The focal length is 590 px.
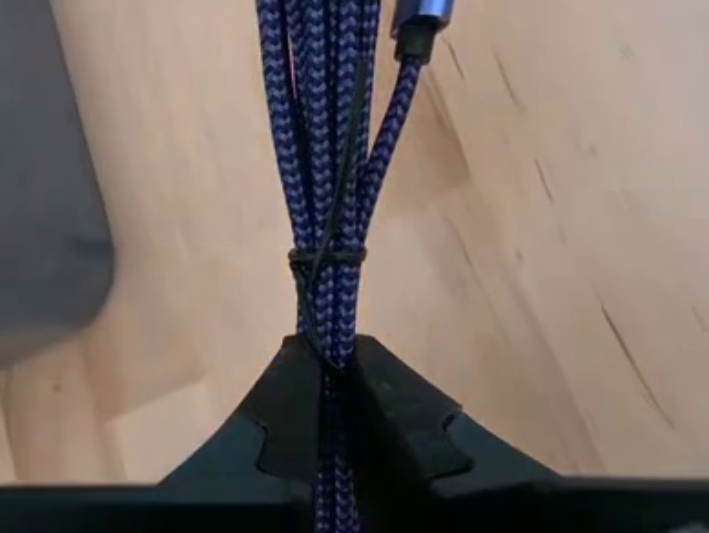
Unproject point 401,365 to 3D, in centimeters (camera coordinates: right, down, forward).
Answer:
(0.7, 1.5, 9.3)

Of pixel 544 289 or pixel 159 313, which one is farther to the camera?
pixel 159 313

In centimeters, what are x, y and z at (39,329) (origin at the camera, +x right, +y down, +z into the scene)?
(-10.9, 2.2, 19.3)

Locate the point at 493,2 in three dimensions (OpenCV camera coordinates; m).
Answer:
(0.035, -0.067, 0.156)

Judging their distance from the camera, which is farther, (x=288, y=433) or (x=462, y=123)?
(x=462, y=123)

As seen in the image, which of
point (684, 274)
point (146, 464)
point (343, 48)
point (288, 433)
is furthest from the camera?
point (146, 464)

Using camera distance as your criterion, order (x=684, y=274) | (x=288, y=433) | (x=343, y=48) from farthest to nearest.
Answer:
(x=684, y=274) → (x=343, y=48) → (x=288, y=433)

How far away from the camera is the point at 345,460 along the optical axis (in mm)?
97

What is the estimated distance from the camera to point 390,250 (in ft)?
0.529

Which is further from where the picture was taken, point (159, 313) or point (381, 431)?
point (159, 313)

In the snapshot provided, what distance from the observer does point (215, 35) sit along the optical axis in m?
0.187

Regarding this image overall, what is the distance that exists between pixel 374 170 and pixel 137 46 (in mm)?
142

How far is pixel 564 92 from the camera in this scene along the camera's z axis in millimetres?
149

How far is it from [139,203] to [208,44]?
0.057m

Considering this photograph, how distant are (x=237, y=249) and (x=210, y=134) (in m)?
0.039

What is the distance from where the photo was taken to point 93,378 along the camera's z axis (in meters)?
0.194

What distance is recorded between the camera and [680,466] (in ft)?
0.447

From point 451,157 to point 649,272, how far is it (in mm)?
53

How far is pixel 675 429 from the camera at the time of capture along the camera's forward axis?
137mm

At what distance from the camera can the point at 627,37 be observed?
0.145m

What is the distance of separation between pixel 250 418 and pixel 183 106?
0.145 meters

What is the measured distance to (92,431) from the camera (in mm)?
193

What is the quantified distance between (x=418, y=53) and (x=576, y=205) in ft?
0.212
